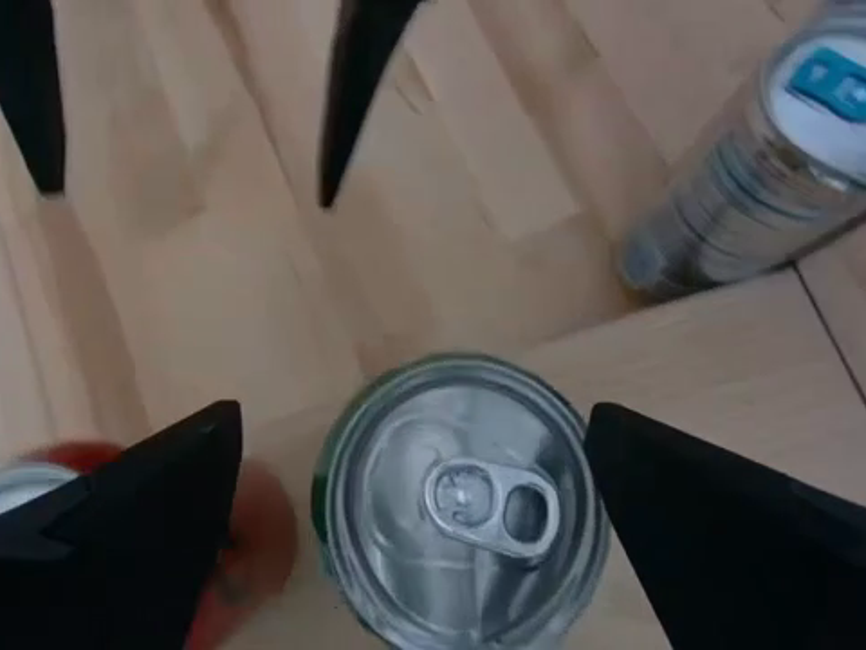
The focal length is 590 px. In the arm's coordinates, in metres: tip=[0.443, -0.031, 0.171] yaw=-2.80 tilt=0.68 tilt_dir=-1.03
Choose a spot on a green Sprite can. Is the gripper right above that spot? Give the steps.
Green Sprite can: pixel (460, 520)
Going straight down, the gripper lands at: (427, 438)
Error right in the image ≈ 0.006 m
Error up in the image ≈ -0.016 m
Image right, in the arm's axes = (cos(yaw), sin(yaw)) = (cos(-2.80), sin(-2.80)) = (-0.942, -0.335)
Image up, in the arm's axes = (-sin(yaw), cos(yaw)) = (0.335, -0.942)
Move = error right · image right + error up · image up = 0.006 · (-0.942, -0.335) + (-0.016) · (0.335, -0.942) = (-0.011, 0.013) m
New position = tip + move = (0.443, -0.031) + (-0.011, 0.013) = (0.432, -0.018) m
Length of the move = √((-0.011)² + 0.013²) = 0.017 m
Lined up (within 0.02 m)? 0.017 < 0.02, so yes
